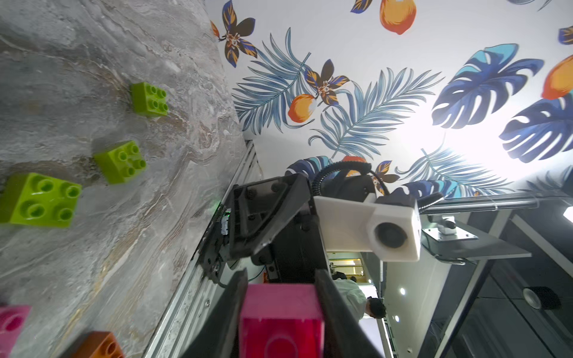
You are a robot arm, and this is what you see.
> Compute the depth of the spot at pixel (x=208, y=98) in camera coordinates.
402 millimeters.
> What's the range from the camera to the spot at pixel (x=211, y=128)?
Approximately 401 millimeters.
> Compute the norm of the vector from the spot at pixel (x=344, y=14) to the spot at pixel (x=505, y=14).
Close to 345 millimeters.
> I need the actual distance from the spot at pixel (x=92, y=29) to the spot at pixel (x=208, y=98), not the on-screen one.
roughly 209 millimeters
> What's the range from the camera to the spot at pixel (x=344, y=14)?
About 473 millimeters from the camera.
